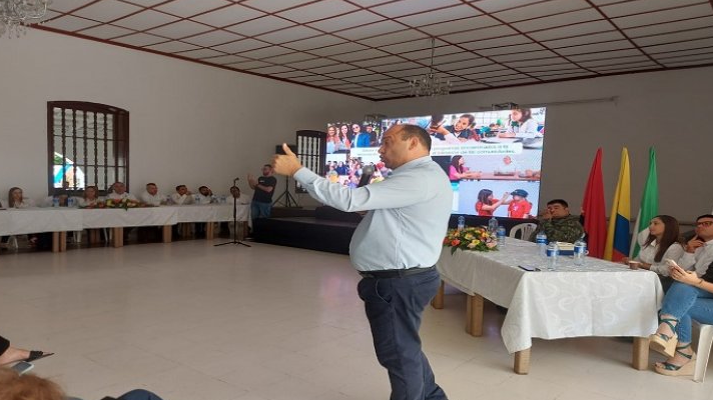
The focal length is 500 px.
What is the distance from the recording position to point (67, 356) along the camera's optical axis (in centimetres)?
325

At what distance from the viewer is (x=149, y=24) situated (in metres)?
7.11

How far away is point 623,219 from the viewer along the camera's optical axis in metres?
5.53

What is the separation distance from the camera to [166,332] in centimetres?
380

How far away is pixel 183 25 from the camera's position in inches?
279

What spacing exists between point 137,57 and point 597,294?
8194 millimetres

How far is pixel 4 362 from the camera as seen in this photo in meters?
2.70

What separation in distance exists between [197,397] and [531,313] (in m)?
2.02

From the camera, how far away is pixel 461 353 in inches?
139

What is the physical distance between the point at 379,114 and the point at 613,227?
24.4 feet

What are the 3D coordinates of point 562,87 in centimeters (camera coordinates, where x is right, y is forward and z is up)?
(401, 976, 219)

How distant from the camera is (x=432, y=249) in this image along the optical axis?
7.55 ft

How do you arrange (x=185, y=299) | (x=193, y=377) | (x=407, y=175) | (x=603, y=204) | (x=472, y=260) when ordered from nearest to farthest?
(x=407, y=175)
(x=193, y=377)
(x=472, y=260)
(x=185, y=299)
(x=603, y=204)

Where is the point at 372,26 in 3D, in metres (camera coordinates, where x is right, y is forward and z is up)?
(0.21, 6.77, 2.34)

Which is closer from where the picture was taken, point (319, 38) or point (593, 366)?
point (593, 366)

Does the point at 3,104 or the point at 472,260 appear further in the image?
the point at 3,104

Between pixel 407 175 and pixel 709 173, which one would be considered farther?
pixel 709 173

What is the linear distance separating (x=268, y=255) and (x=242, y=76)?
4366mm

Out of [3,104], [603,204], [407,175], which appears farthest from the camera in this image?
[3,104]

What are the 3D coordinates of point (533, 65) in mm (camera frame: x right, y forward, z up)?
(3057, 8673, 2329)

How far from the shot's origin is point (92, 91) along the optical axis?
825cm

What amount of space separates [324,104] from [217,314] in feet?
27.0

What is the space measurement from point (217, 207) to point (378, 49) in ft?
12.8
